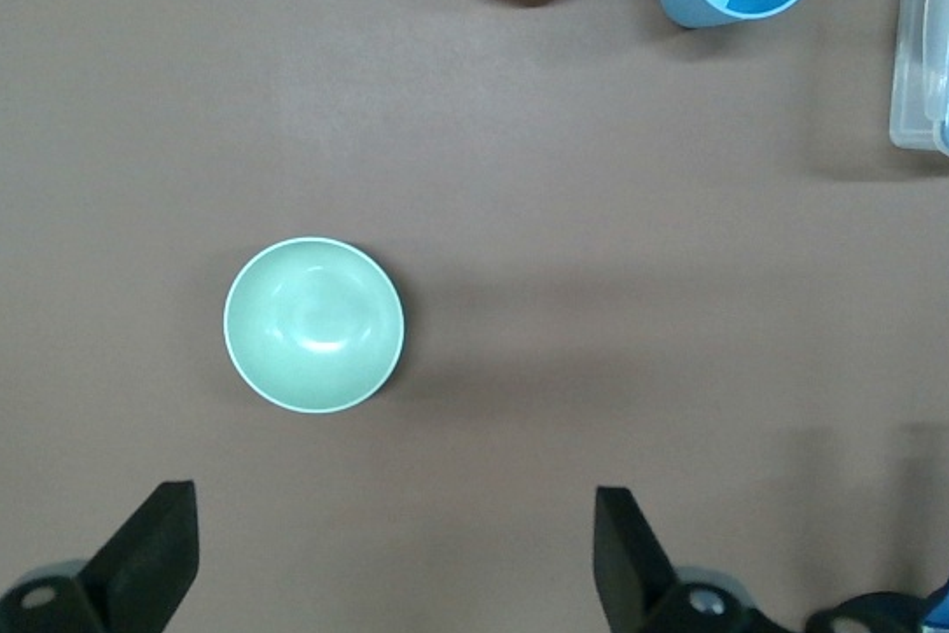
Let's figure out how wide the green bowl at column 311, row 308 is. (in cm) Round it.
14 cm.

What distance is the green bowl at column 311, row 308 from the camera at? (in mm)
550 mm.

